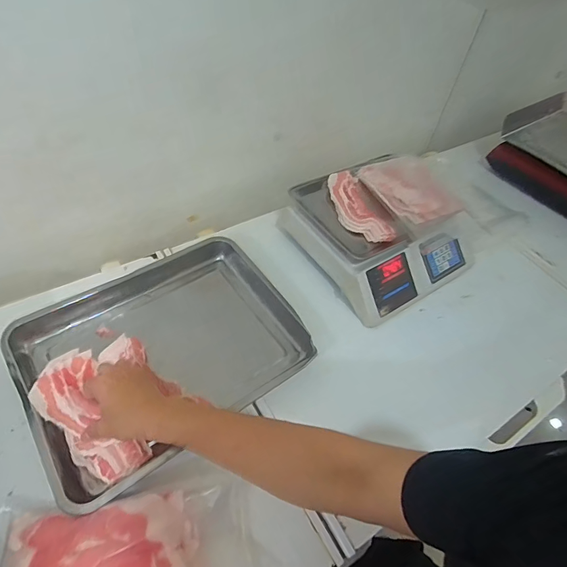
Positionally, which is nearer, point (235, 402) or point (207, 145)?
point (235, 402)

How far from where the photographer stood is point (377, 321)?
0.754 meters

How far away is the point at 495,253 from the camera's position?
0.831 meters

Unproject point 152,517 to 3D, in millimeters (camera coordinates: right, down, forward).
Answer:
(-168, 301, 506)

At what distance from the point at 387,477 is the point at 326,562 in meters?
0.227

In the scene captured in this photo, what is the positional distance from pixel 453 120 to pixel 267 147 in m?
0.528

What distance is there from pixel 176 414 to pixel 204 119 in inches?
26.17

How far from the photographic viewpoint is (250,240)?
2.918ft

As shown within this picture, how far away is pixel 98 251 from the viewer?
85.8 cm

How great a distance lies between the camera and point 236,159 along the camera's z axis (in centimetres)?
94.4

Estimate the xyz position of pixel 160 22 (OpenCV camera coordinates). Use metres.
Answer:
(-0.241, -0.512, 0.769)

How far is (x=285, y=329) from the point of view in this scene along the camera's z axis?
0.731 metres

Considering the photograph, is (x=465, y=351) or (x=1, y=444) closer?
(x=1, y=444)

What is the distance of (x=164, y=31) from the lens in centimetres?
77.9

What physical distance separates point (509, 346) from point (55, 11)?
101.4cm

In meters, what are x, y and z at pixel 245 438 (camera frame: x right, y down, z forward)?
(-0.044, 0.182, 0.461)

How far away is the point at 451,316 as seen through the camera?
797 mm

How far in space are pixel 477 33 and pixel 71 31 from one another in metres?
0.913

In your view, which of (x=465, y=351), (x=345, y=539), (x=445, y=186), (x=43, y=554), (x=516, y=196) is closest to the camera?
(x=43, y=554)

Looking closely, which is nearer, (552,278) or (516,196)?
(552,278)

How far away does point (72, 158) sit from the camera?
30.36 inches

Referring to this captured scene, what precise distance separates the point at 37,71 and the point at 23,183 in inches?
7.69

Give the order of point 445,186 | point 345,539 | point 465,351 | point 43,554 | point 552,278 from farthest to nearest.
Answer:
point 445,186
point 552,278
point 465,351
point 345,539
point 43,554
